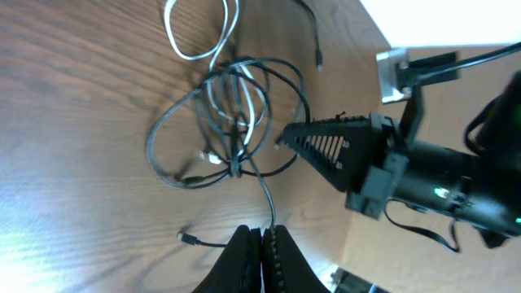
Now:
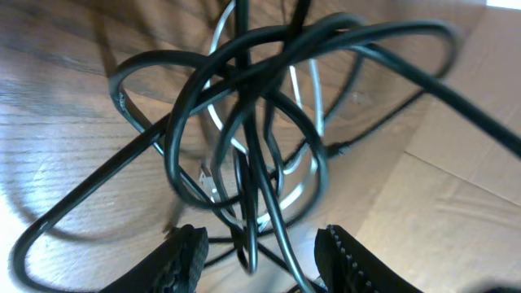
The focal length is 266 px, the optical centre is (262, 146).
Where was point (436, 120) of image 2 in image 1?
hidden
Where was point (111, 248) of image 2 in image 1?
[159, 186]
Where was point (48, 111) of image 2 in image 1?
[140, 108]
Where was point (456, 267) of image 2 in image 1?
[430, 248]
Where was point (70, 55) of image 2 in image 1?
[148, 86]
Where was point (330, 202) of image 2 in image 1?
[301, 194]
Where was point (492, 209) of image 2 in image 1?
hidden
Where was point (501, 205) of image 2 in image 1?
hidden
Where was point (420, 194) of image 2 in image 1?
hidden
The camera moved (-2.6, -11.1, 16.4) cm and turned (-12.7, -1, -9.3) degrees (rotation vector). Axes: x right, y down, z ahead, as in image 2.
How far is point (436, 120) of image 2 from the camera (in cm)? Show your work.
Match in image 1: hidden, so can't triangulate
Depth ≈ 72.5 cm
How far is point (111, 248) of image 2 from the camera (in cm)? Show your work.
Match in image 1: (159, 186)
Lens distortion: small
Corrected for the turn = (159, 186) rotated by (12.7, 1, 9.3) degrees = (164, 110)
Parallax in y = 110 - 248 = -138 px
Pixels from centre = 110 - 146 = -36 px
Depth = (focal length * move down - pixels from centre * move ahead) / parallax = (266 * (-11.1) - (-36) * 16.4) / (-138) = (-2952.6 - (-590.4)) / (-138) = -2362.2 / (-138) = 17.1 cm
